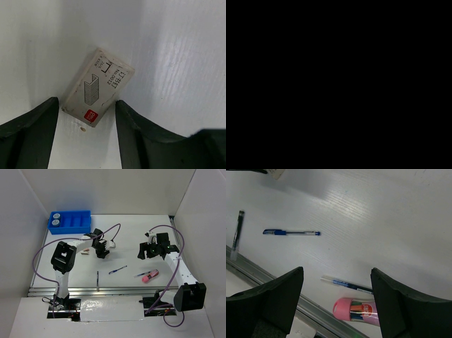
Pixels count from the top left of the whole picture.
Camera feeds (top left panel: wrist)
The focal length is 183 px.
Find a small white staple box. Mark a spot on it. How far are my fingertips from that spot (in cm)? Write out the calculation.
Where the fingertips would meet: pixel (86, 103), depth: about 14.9 cm
Small white staple box: pixel (97, 83), depth: about 13.3 cm
Forward = object depth - fingertip depth = 13.3 - 14.9 = -1.6 cm
Right of the fingertips: about 0.9 cm
Down from the fingertips: about -1.6 cm
Straight-line distance = sqrt(forward^2 + right^2 + down^2) = sqrt((-1.6)^2 + 0.9^2 + (-1.6)^2) = 2.4 cm
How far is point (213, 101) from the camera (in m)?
0.153
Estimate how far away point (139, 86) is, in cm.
14.8
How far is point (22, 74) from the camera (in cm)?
14.4
